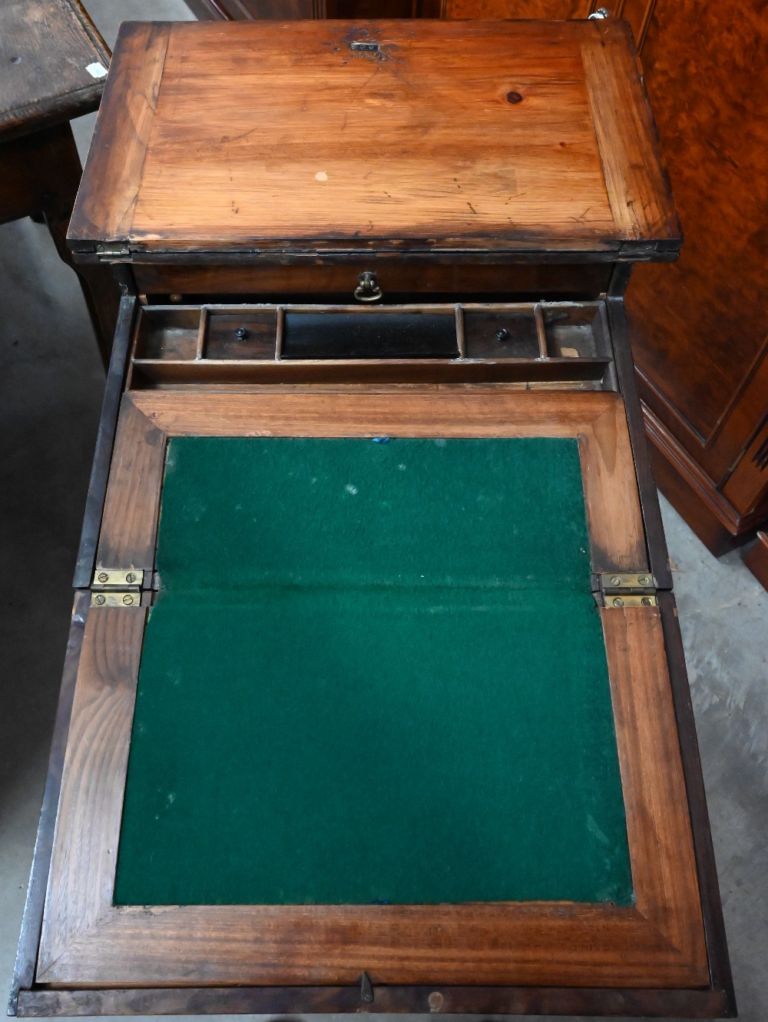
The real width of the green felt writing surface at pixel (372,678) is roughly 0.4m.
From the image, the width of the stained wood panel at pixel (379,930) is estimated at 0.5m.
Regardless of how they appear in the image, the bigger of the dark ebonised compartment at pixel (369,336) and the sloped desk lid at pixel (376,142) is the sloped desk lid.
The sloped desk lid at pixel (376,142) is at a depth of 1.3m.
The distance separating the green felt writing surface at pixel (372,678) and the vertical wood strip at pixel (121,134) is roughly 0.5m.
